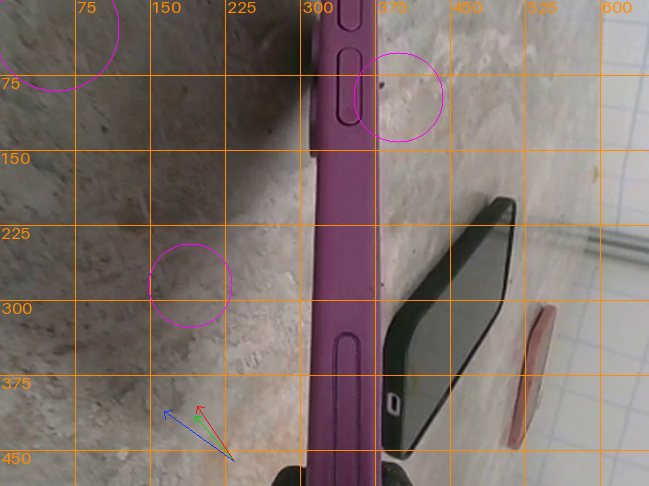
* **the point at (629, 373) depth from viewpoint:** 919 millimetres.
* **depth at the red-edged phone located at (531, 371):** 636 millimetres.
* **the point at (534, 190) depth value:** 479 millimetres.
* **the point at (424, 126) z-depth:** 243 millimetres.
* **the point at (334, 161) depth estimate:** 87 millimetres.
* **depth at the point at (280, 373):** 184 millimetres.
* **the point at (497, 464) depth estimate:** 648 millimetres.
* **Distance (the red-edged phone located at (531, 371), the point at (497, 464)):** 101 millimetres.
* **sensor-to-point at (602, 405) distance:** 912 millimetres.
